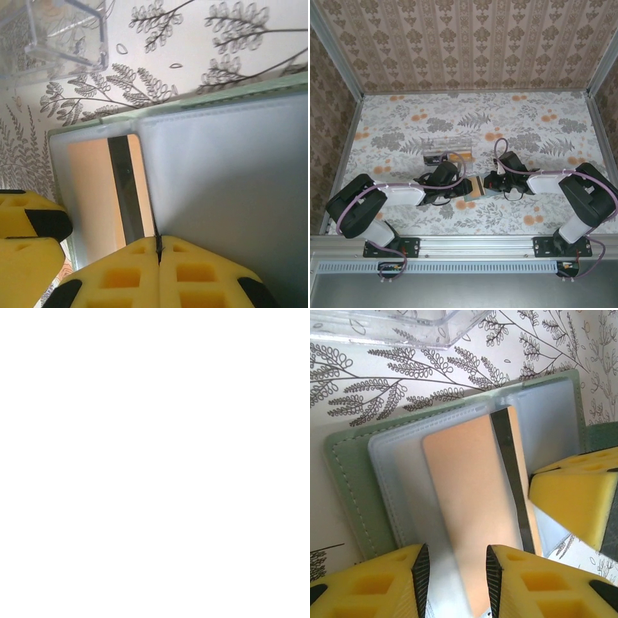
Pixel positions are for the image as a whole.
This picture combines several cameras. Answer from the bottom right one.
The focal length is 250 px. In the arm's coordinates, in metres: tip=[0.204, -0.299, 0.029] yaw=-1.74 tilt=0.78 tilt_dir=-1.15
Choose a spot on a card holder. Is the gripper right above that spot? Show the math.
Card holder: at (347, 483)
Spot straight below the gripper: (442, 548)
Offset right in the picture ≈ -0.034 m
Offset up in the picture ≈ 0.030 m
Picture right, in the arm's axes = (cos(yaw), sin(yaw)) = (cos(-1.74), sin(-1.74)) = (-0.168, -0.986)
Picture up, in the arm's axes = (-sin(yaw), cos(yaw)) = (0.986, -0.168)
Move = offset right × picture right + offset up × picture up = -0.034 × (-0.168, -0.986) + 0.030 × (0.986, -0.168) = (0.035, 0.028) m
Goal = tip + move = (0.204, -0.299) + (0.035, 0.028) = (0.239, -0.271) m
Distance to move = √(0.035² + 0.028²) = 0.045 m
Lined up (within 0.02 m)? 0.045 ≥ 0.02, so no
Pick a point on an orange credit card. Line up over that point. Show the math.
Orange credit card: at (466, 496)
Spot straight below the gripper: (442, 548)
Offset right in the picture ≈ 0.012 m
Offset up in the picture ≈ 0.020 m
Picture right, in the arm's axes = (cos(yaw), sin(yaw)) = (cos(-1.74), sin(-1.74)) = (-0.168, -0.986)
Picture up, in the arm's axes = (-sin(yaw), cos(yaw)) = (0.986, -0.168)
Move = offset right × picture right + offset up × picture up = 0.012 × (-0.168, -0.986) + 0.020 × (0.986, -0.168) = (0.018, -0.015) m
Goal = tip + move = (0.204, -0.299) + (0.018, -0.015) = (0.222, -0.314) m
Distance to move = √(0.018² + (-0.015)²) = 0.023 m
Lined up before moving (within 0.02 m)? 0.023 ≥ 0.02, so no
